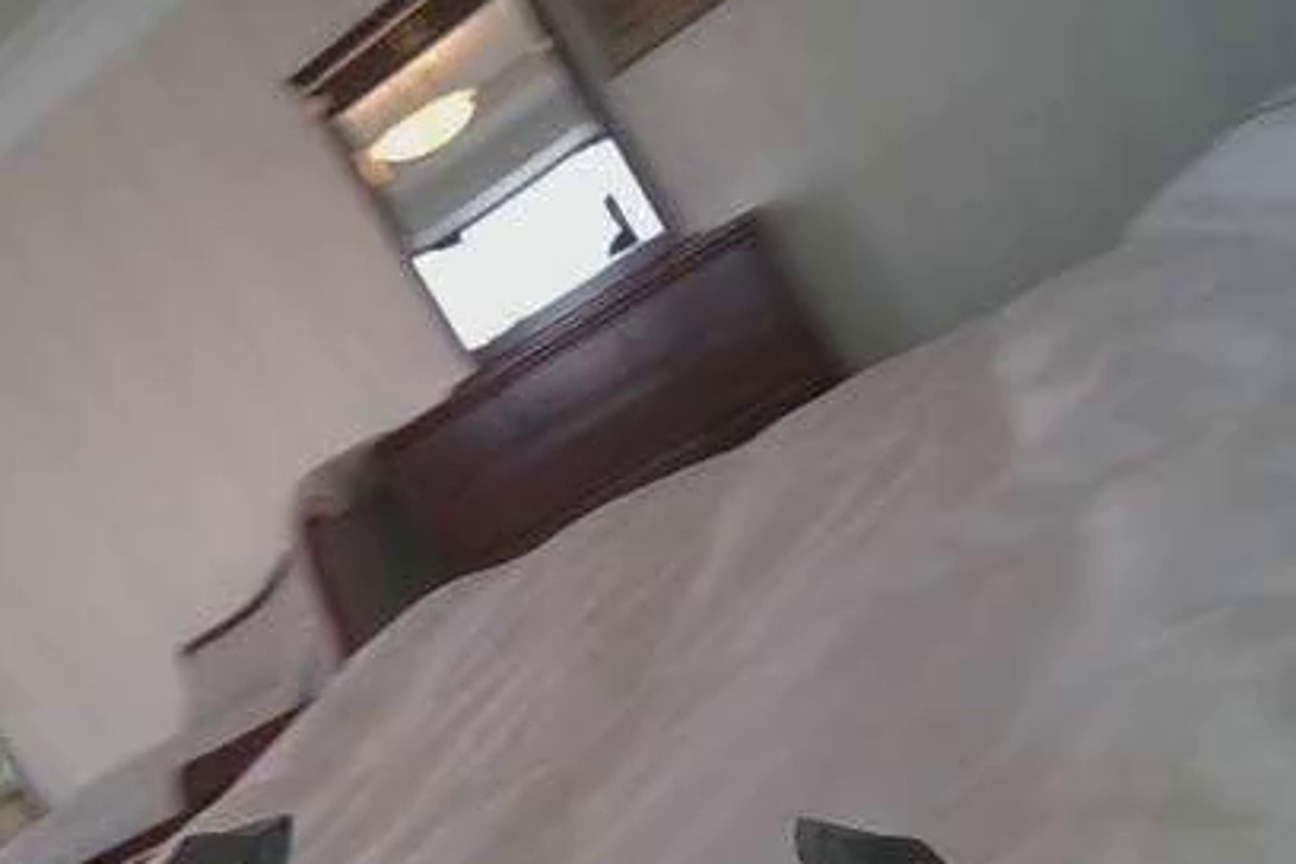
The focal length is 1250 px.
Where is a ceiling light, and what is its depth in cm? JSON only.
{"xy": [443, 119], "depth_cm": 343.1}
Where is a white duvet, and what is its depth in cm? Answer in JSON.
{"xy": [1119, 595], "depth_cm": 55.9}
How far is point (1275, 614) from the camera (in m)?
0.469
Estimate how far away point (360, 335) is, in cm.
368.9
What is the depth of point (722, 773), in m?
0.609
